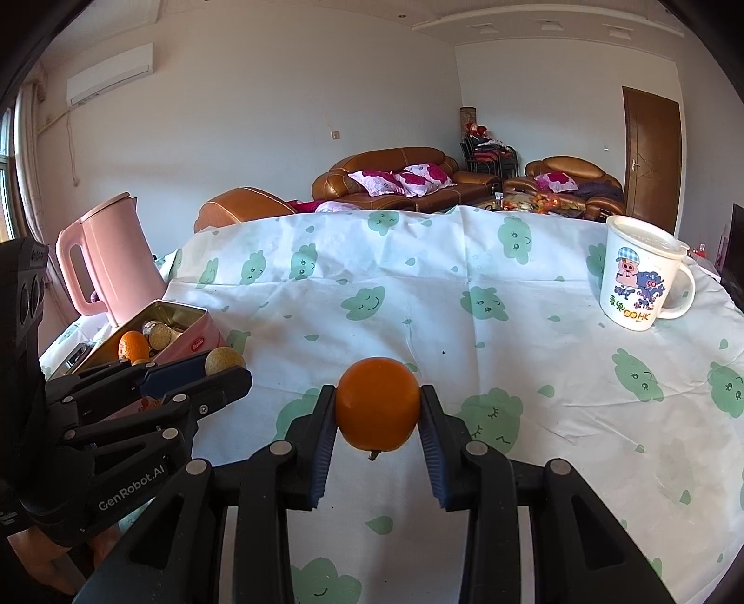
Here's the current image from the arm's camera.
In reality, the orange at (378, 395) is 3.2 cm wide.
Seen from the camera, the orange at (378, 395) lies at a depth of 10.3 cm.
